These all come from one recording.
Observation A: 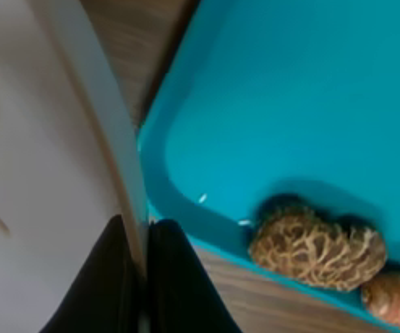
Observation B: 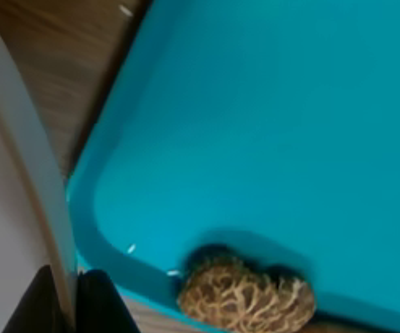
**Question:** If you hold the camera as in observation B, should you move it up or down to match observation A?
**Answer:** down

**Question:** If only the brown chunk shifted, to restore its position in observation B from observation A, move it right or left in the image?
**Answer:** left

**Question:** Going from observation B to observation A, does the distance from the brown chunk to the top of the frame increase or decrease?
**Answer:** decrease

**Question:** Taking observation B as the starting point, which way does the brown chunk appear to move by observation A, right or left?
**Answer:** right

